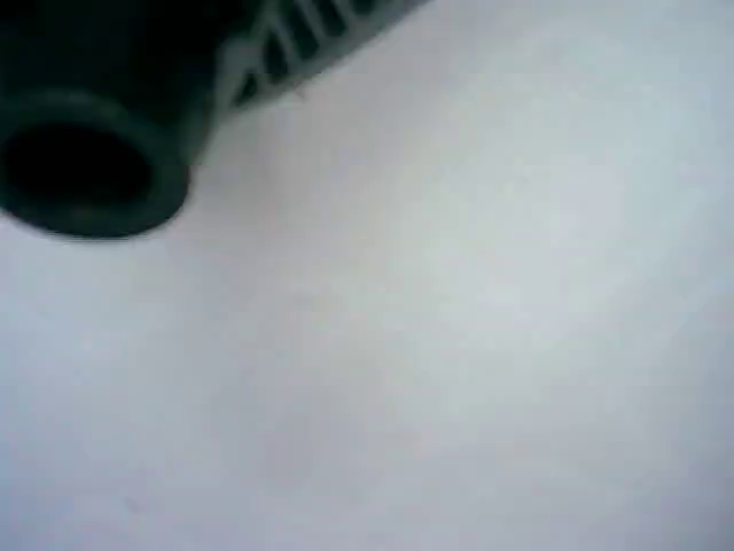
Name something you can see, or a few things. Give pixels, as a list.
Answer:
- sleeve (80,172)

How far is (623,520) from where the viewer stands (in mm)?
211
